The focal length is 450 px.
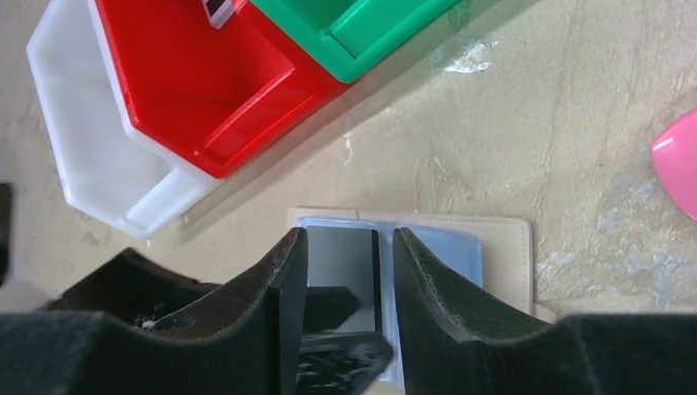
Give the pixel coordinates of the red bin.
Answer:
[154, 48]

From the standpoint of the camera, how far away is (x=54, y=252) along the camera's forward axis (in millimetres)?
579

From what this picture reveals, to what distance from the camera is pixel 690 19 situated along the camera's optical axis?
0.168 metres

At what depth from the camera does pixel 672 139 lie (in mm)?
160

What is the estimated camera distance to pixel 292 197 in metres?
0.308

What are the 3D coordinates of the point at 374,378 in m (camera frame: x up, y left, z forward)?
(-0.067, -0.010, 0.168)

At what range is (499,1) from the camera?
0.211 m

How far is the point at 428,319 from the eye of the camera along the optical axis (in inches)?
3.09

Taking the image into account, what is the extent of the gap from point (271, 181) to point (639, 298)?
8.92 inches

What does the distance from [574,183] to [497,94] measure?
0.180 feet

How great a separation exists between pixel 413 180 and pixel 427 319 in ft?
0.570

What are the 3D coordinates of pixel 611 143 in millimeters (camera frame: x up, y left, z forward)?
(23, -111, 188)

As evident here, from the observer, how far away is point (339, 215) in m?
0.284

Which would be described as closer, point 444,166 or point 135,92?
point 444,166

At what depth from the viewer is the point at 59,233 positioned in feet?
1.850

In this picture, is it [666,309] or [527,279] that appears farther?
[527,279]

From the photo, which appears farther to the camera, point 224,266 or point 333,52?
point 224,266

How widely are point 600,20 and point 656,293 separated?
0.116 meters
